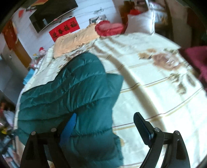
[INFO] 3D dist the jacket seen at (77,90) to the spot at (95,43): 51.0 centimetres
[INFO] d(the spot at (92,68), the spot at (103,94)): 6.2 centimetres
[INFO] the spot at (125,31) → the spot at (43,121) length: 100.5 centimetres
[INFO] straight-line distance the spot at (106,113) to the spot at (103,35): 91.3 centimetres
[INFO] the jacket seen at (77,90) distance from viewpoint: 13.4 centimetres
